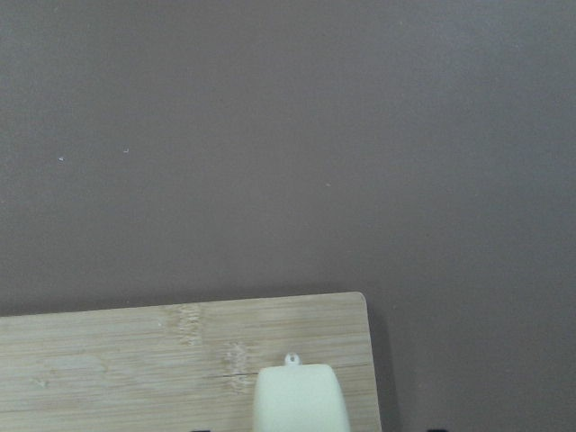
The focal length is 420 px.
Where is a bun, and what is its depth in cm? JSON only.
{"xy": [299, 398], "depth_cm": 15.2}
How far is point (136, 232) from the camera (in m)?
0.226
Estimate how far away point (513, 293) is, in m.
0.224
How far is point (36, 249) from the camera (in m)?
0.222
